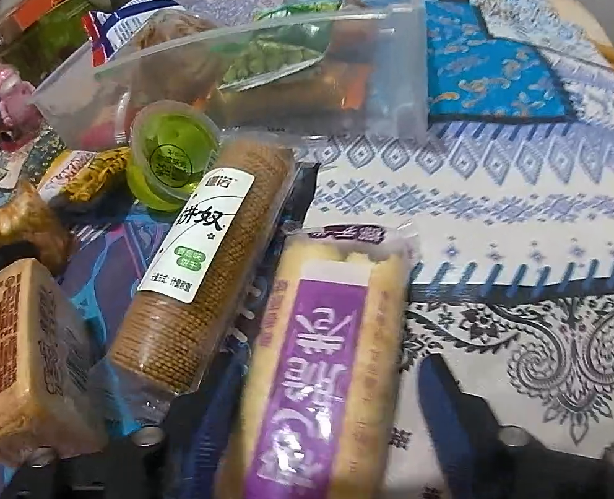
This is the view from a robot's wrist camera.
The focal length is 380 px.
<question>Estimate the distance between the camera and the point at (320, 285). Report lengths in mm. Answer in a sentence.</question>
<answer>Seen from the camera, the point at (320, 285) lies at a depth of 119 mm.</answer>
<question>Please compare the point at (183, 492) and the point at (456, 185) and say which is nearer to the camera. Answer in a sentence.</question>
<answer>Between the point at (183, 492) and the point at (456, 185), the one more in the foreground is the point at (183, 492).</answer>
<question>How do the point at (353, 258) and the point at (425, 197) compare, which is closer to the camera? Answer in a sentence.</question>
<answer>Between the point at (353, 258) and the point at (425, 197), the one more in the foreground is the point at (353, 258).</answer>
<question>The point at (104, 5) — depth, in mm? Answer in a sentence.</question>
<answer>The z-distance from the camera to the point at (104, 5) is 1217 mm.</answer>
<question>Estimate how far from the lens the point at (214, 376) is. Report lengths in mm. Answer in a sentence.</question>
<answer>In this image, the depth of the point at (214, 376) is roughly 99 mm.</answer>
